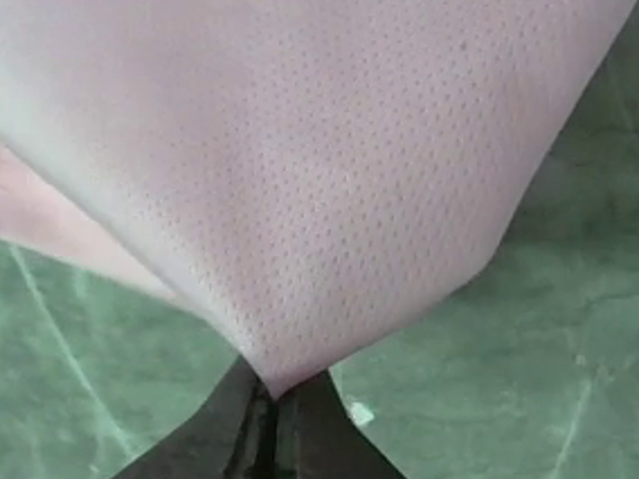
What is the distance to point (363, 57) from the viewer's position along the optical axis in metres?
0.14

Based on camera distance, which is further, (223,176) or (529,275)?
(529,275)

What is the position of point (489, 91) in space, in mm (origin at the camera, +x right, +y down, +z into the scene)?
(25, -22, 132)

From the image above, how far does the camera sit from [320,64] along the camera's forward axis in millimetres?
136

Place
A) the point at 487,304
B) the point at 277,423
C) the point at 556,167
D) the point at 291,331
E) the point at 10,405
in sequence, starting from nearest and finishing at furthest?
the point at 277,423 < the point at 291,331 < the point at 556,167 < the point at 487,304 < the point at 10,405

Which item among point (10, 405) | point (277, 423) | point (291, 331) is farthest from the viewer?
point (10, 405)

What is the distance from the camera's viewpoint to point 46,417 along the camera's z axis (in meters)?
0.28

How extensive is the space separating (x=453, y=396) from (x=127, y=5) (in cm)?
10.5

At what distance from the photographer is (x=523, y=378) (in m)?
0.18

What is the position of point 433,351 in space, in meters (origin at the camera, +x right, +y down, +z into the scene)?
(0.024, 0.024, 0.189)

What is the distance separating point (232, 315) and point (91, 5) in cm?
6.3

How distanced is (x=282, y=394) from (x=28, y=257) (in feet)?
0.47

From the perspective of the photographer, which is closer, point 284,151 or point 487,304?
point 284,151

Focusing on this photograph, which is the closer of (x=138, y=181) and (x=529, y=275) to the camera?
(x=138, y=181)

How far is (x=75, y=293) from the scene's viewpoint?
9.32 inches

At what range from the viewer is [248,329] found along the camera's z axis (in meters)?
0.13

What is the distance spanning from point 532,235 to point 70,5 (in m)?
0.09

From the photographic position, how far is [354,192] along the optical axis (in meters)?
0.13

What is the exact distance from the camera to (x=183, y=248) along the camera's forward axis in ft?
0.45

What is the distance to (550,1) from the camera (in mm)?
130

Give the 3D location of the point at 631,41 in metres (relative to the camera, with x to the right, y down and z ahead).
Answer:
(0.049, -0.031, 0.139)

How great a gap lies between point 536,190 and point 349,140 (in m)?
0.04

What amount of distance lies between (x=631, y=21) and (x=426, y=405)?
0.315ft
